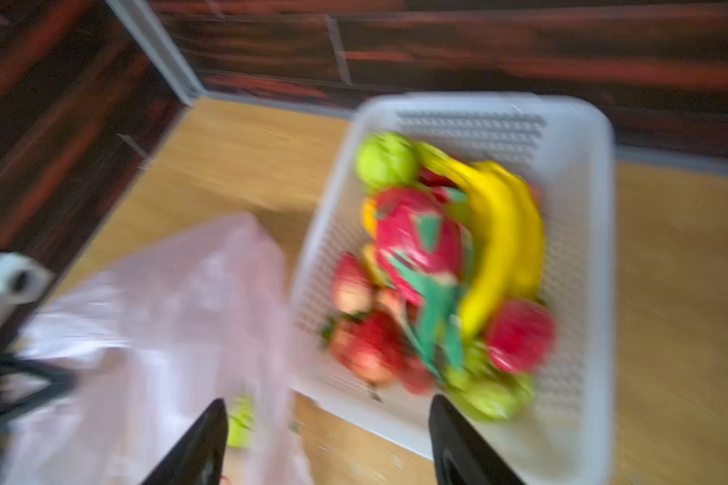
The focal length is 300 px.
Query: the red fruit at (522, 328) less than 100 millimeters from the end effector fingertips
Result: No
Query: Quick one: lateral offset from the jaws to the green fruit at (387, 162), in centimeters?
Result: Estimate: 7.3 centimeters to the right.
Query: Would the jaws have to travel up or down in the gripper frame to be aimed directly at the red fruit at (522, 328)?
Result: Shift down.
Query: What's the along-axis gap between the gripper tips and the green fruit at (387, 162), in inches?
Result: The green fruit at (387, 162): 10.4 inches.
